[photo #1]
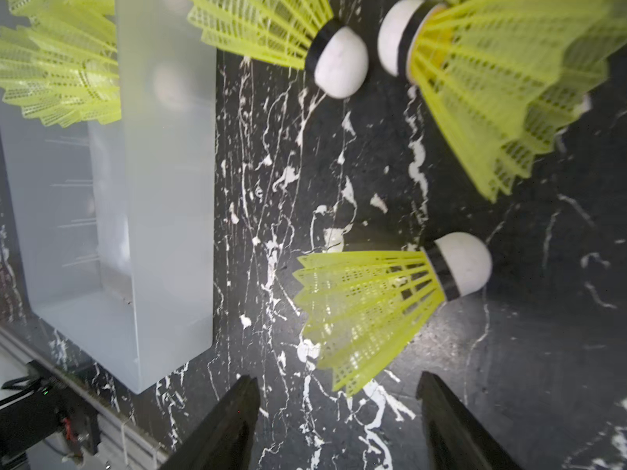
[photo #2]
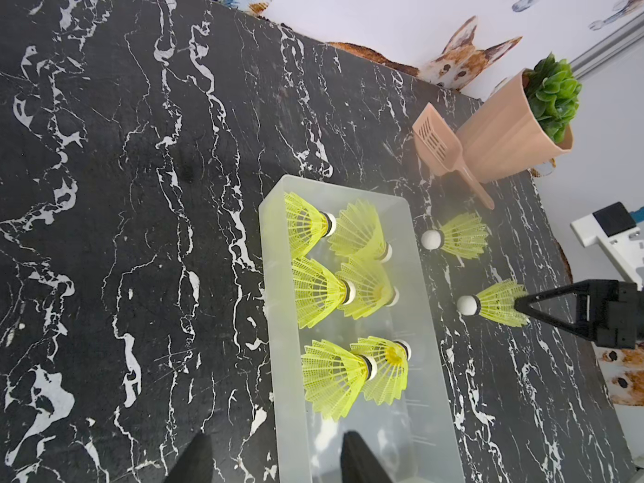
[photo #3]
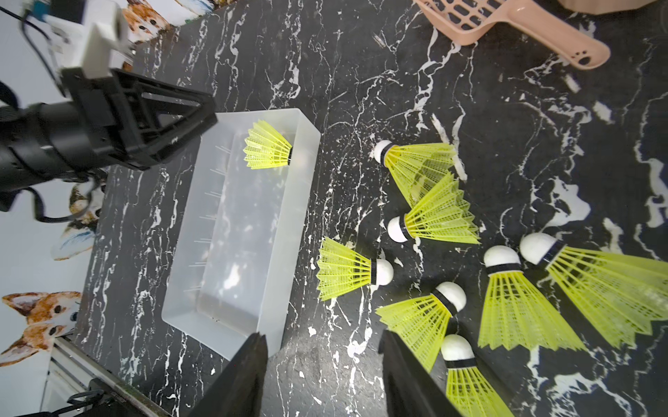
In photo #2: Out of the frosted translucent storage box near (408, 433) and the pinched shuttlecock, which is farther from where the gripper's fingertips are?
The pinched shuttlecock.

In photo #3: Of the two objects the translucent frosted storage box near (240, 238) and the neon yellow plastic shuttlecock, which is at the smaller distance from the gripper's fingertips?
The neon yellow plastic shuttlecock.

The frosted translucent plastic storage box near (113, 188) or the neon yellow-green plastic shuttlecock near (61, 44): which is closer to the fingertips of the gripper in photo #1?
The neon yellow-green plastic shuttlecock.

